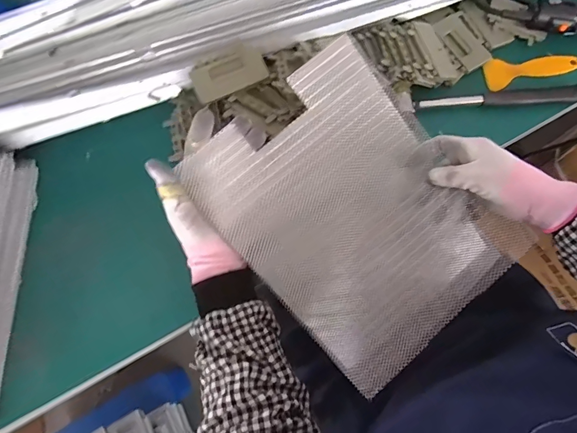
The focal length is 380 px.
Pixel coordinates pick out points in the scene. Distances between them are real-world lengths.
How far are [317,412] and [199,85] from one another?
0.455 meters

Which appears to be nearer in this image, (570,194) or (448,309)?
(570,194)

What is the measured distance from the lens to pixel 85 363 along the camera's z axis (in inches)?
21.23

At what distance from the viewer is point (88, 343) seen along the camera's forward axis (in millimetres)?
543

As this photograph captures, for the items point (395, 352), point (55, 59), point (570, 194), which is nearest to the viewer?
point (570, 194)

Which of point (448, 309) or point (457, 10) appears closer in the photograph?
point (448, 309)

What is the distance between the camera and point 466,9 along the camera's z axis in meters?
0.519

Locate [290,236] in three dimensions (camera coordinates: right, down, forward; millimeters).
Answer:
(4, 23, 435)

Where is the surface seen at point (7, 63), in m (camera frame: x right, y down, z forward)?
(-0.335, -0.183, 0.492)

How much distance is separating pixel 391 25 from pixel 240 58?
0.205m

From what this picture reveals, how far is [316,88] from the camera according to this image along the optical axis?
0.426 metres

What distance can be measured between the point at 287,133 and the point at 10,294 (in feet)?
1.251

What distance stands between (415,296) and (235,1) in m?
0.437

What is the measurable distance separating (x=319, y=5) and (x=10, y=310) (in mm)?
542

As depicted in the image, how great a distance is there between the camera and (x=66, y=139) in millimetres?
523

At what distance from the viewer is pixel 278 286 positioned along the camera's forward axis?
432mm

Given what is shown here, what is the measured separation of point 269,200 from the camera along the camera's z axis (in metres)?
0.432

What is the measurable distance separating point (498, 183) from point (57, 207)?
0.541m

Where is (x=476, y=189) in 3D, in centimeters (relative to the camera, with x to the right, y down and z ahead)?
(20.7, -3.0, 39.7)

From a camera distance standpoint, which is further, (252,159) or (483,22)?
(483,22)

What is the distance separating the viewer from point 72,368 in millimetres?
529

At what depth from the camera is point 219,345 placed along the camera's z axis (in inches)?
15.36

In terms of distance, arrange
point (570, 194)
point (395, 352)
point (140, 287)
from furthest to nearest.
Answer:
point (140, 287)
point (395, 352)
point (570, 194)
